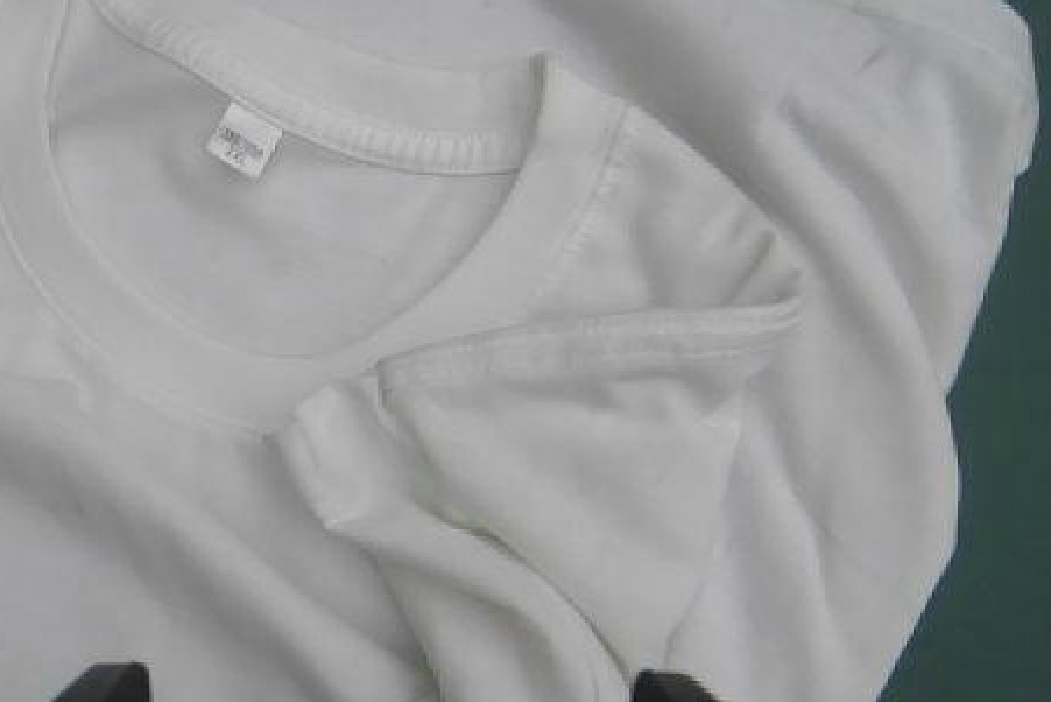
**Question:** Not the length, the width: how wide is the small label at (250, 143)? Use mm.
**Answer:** That'd be about 17 mm.

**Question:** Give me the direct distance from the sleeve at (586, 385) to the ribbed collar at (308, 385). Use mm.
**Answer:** My estimate is 77 mm.

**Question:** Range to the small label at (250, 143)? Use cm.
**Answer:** 31.2 cm, roughly.

